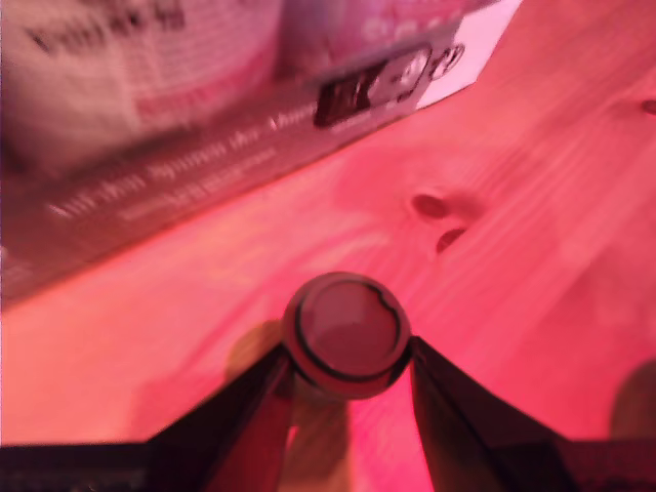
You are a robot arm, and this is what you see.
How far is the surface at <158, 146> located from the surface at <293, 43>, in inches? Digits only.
2.4
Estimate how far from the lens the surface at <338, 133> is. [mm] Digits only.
191
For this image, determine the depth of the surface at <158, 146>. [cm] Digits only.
13.1
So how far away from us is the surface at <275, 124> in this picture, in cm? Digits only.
15.7
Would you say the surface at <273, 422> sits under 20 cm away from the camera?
yes
